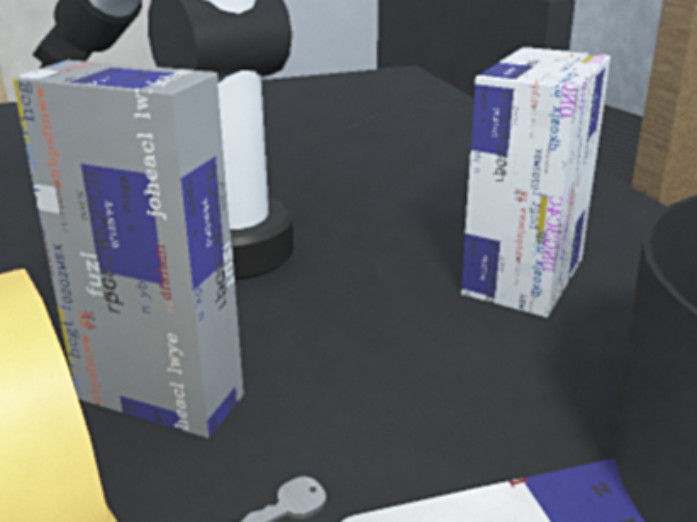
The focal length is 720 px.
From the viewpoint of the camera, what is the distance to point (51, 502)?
217mm

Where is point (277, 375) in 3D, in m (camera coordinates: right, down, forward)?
(-0.043, 0.068, 0.440)

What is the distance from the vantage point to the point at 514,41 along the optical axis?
1.106 meters

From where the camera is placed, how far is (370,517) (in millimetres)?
344

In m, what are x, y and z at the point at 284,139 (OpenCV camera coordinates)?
(-0.075, -0.141, 0.824)

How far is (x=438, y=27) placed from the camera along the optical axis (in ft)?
4.450

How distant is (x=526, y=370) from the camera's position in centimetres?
44.5

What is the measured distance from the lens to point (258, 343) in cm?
46.9

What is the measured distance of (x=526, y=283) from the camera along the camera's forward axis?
49.1 cm

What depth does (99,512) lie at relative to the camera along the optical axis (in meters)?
0.226

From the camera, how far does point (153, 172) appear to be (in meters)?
0.323
